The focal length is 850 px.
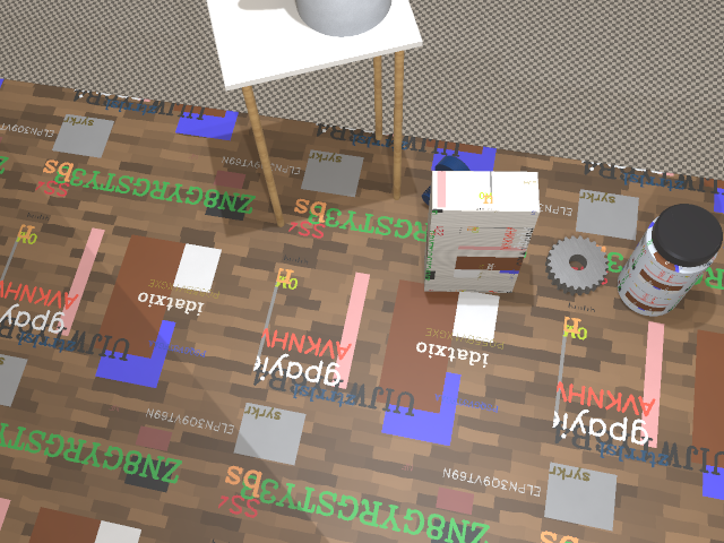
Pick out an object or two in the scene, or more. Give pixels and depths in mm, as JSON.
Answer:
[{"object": "box", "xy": [479, 230], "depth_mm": 731}, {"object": "gear", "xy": [574, 276], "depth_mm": 844}, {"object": "jar", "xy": [670, 259], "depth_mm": 735}]

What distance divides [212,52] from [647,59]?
3.521 feet

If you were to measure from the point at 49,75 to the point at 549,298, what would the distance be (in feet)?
5.588

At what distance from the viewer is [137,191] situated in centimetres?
91.7

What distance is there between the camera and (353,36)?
2.186ft

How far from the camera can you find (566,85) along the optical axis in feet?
6.802

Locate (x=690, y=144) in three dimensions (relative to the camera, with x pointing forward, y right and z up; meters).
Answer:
(1.997, 0.754, 0.292)

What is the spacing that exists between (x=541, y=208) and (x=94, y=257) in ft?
1.546

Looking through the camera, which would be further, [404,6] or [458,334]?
[458,334]

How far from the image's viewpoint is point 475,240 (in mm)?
749

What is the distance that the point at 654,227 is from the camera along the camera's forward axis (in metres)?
0.743

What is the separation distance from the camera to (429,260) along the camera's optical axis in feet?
2.598

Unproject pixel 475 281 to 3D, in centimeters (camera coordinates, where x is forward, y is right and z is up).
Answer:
(83.1, 11.0, -0.9)

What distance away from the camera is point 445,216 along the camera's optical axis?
2.330 ft

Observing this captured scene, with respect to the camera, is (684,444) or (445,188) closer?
(445,188)

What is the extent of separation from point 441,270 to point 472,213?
4.71 inches

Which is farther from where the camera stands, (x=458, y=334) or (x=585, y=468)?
(x=458, y=334)

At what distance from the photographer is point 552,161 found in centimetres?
91.6
